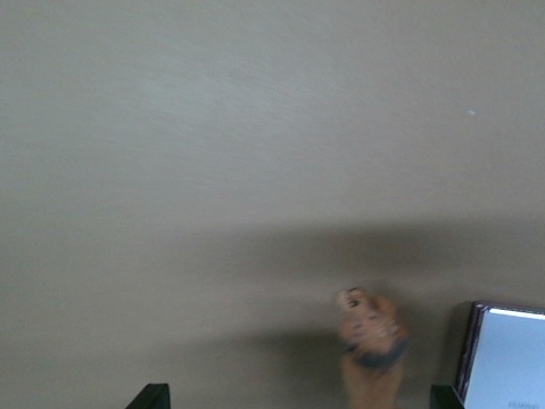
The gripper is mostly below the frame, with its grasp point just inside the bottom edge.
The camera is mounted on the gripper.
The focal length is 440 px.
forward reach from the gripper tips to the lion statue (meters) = 0.048
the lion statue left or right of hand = right
